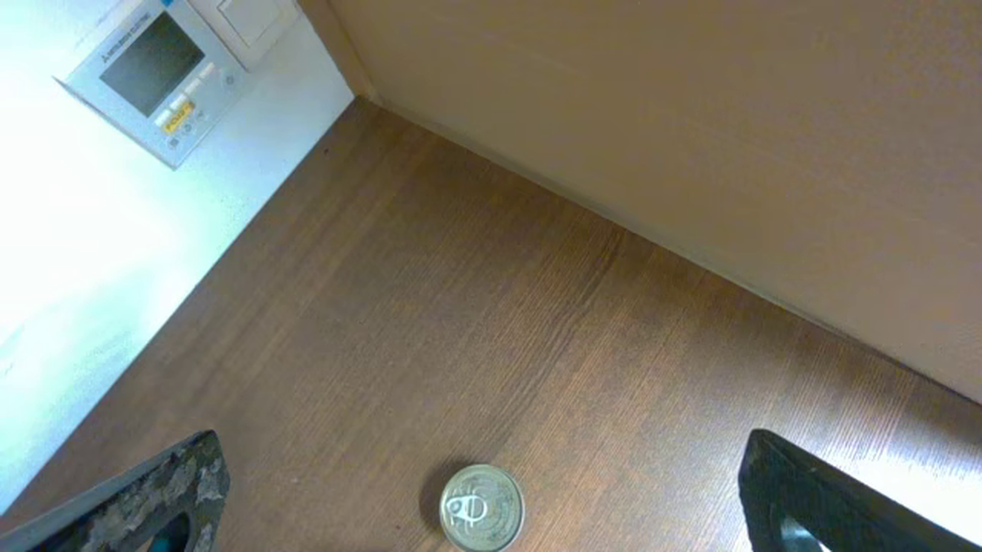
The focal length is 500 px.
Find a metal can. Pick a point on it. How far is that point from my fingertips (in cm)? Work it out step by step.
Where the fingertips would meet: at (485, 457), depth: about 9.5 cm
Metal can: at (482, 503), depth: about 44.5 cm
Forward = object depth - fingertip depth = 44.5 - 9.5 = 35.0 cm
Right of the fingertips: about -0.4 cm
Down from the fingertips: about 17.1 cm
Total distance = sqrt(forward^2 + right^2 + down^2) = sqrt(35.0^2 + (-0.4)^2 + 17.1^2) = 39.0 cm
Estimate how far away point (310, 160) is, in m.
0.658
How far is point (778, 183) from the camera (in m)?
0.368
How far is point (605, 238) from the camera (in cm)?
55.4
